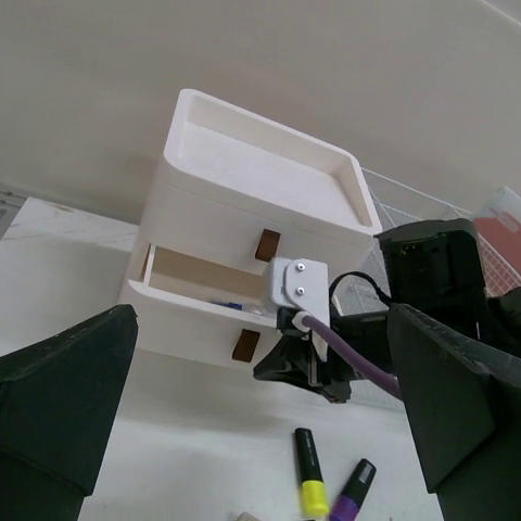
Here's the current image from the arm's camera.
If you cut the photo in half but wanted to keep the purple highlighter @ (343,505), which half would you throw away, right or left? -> left
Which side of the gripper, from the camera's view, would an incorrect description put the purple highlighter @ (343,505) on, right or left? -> left
